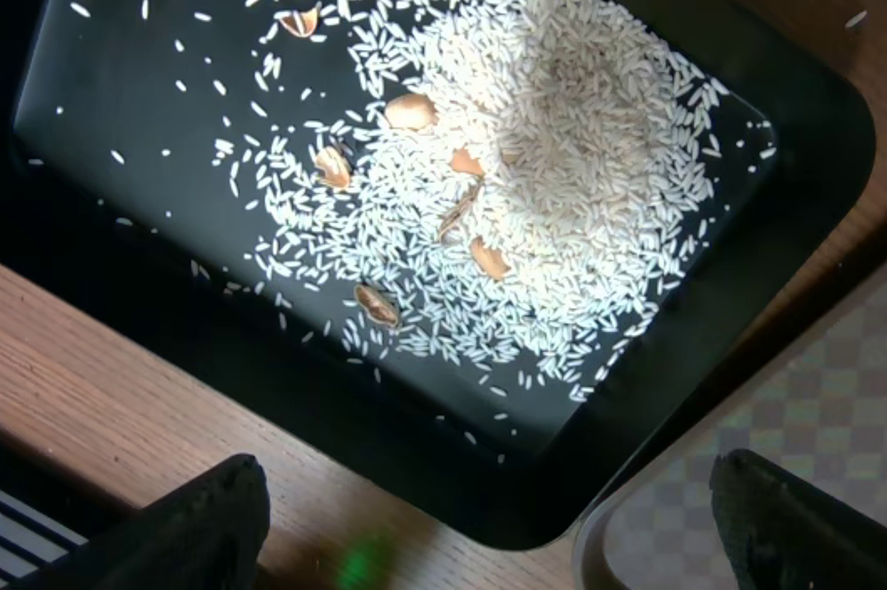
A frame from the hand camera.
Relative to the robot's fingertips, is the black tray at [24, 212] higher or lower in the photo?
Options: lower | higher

higher

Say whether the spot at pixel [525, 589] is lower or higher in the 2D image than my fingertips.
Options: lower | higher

lower

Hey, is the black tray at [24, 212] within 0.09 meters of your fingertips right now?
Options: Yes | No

No

